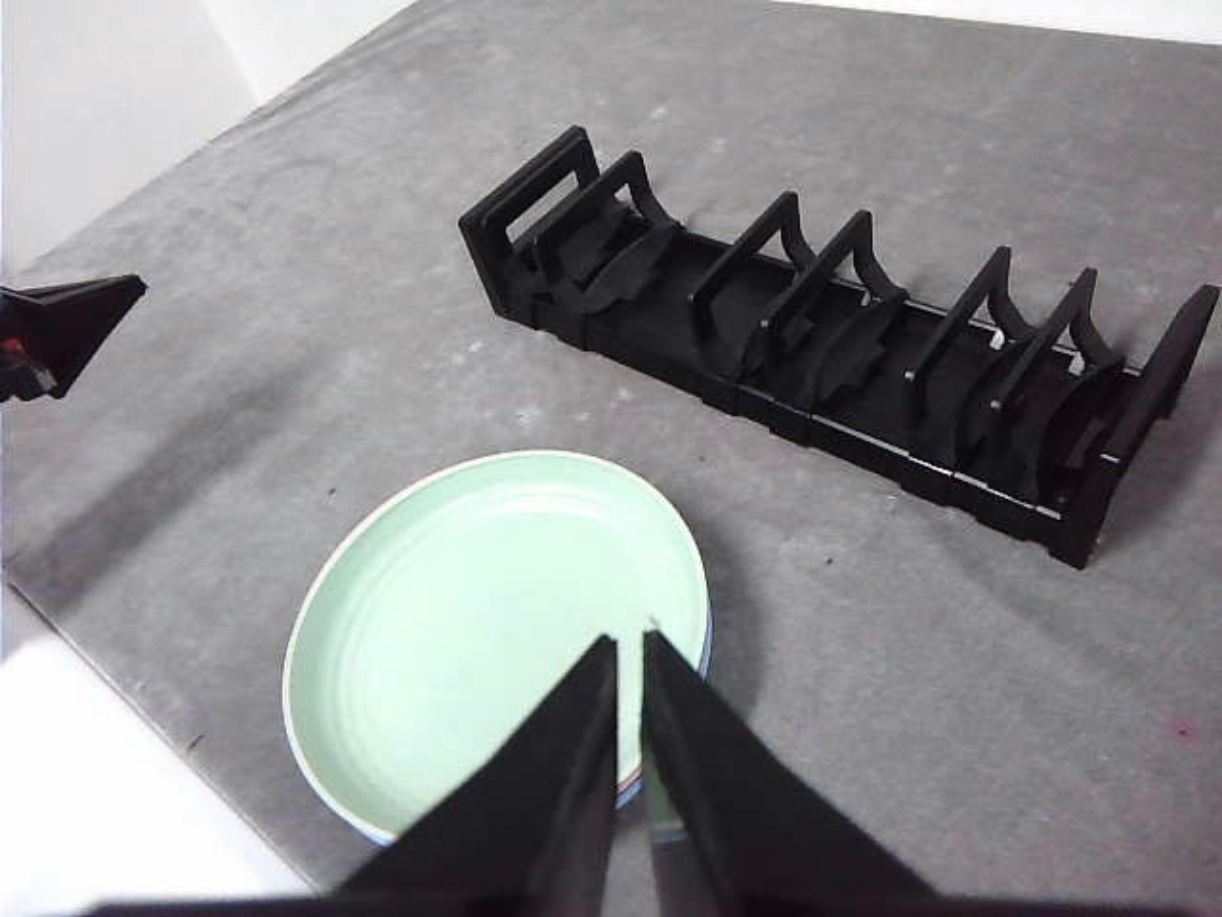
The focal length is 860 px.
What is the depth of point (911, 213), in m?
0.582
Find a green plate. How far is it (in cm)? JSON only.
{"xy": [472, 587], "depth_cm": 44.4}
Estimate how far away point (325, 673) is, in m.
0.415
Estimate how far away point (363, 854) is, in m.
0.381
